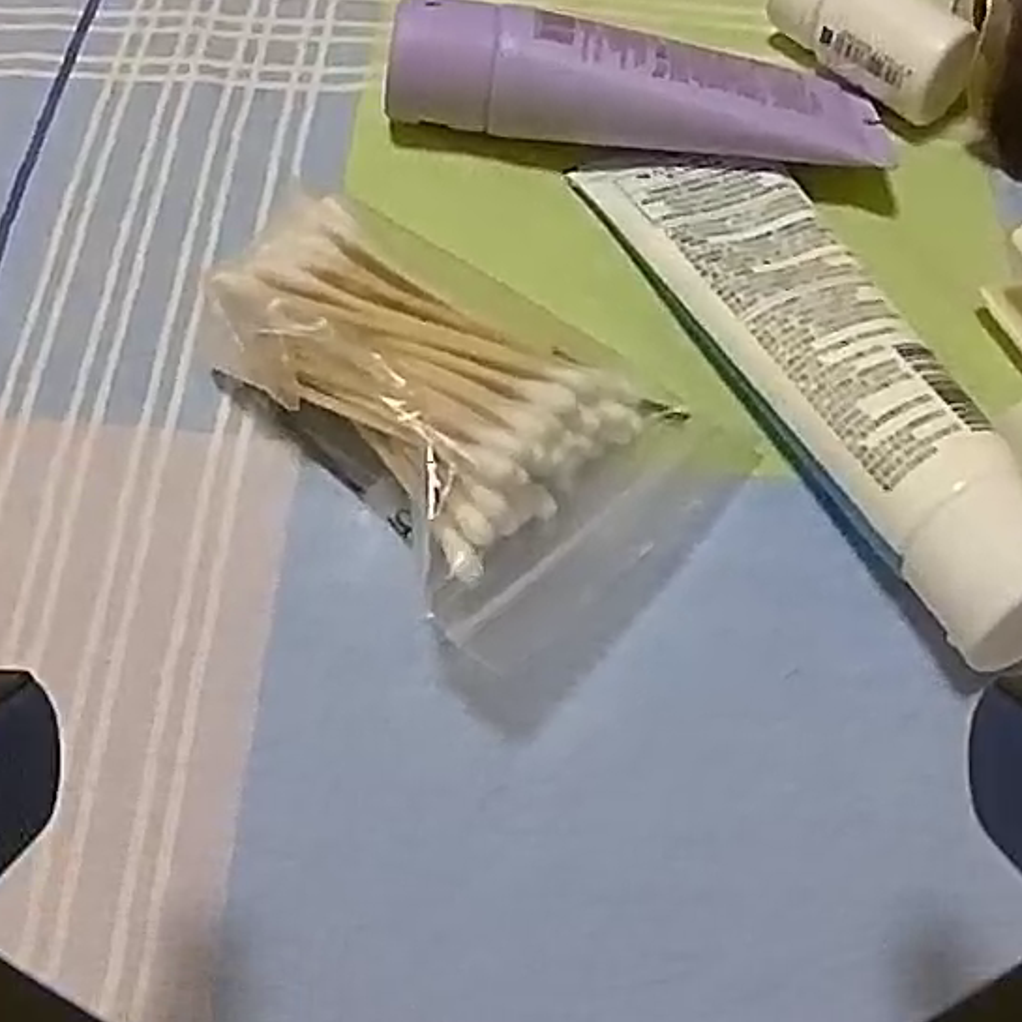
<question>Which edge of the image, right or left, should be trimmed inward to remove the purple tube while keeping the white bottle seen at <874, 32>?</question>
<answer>left</answer>
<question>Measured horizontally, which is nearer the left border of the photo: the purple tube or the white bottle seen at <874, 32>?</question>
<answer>the purple tube</answer>
